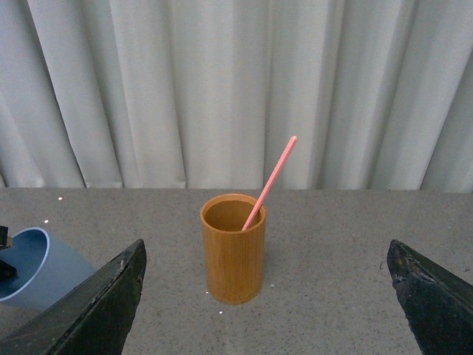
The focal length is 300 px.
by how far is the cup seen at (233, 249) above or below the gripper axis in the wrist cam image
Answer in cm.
Just 17.4 centimetres down.
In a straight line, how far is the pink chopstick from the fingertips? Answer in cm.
26.8 centimetres.
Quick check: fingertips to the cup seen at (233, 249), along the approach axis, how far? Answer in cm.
Roughly 18.5 centimetres ahead of the tips.
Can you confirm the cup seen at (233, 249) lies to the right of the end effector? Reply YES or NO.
NO.
